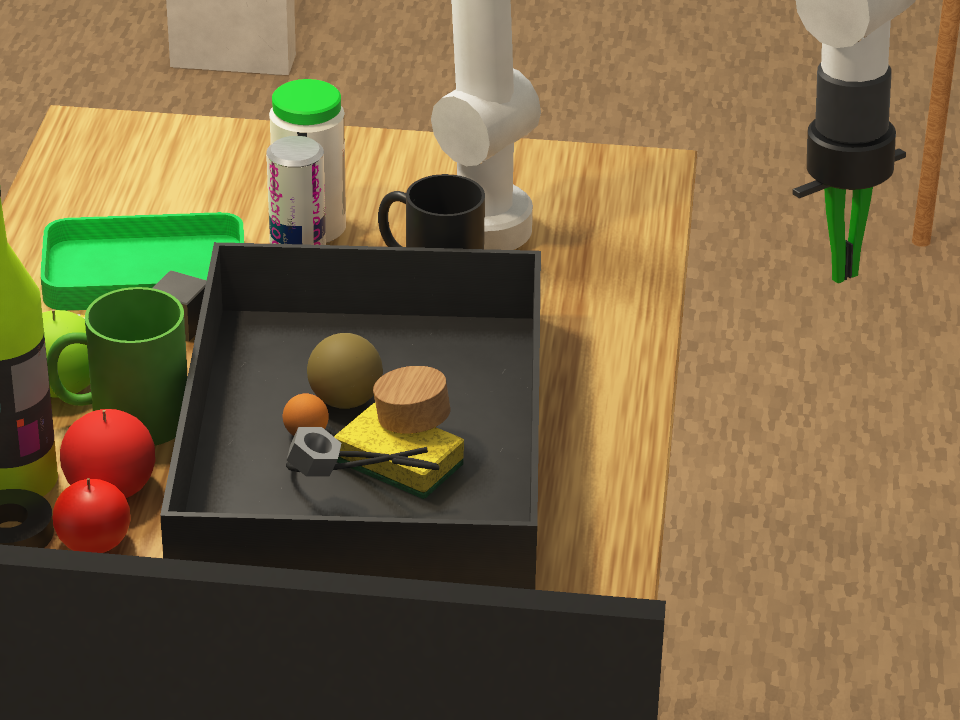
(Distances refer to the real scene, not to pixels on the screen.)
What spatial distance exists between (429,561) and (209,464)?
10.05 inches

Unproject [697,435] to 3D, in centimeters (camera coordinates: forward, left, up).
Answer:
(366.3, -29.9, -10.4)

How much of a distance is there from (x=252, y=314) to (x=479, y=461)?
0.305m

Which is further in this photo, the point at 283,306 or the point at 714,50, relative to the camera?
the point at 714,50

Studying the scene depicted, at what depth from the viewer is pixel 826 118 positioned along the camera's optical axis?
222.3 centimetres

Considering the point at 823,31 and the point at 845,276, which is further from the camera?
the point at 845,276

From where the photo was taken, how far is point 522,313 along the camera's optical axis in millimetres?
2478

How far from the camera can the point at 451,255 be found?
244.3 cm

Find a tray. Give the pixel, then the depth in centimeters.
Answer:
[127, 252], 256.3 centimeters

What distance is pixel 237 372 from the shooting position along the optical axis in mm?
2405

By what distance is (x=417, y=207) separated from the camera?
2447 mm

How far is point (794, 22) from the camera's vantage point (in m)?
4.639

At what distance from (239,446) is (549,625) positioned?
615mm

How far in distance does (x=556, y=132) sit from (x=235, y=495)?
214.3cm

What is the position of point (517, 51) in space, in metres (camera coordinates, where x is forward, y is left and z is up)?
(4.540, -0.064, 0.525)

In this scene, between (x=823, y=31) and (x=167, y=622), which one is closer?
(x=167, y=622)

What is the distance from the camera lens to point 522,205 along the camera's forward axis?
8.471ft

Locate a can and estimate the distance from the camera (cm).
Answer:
[296, 191], 246.8 cm

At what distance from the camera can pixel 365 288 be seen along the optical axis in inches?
97.10
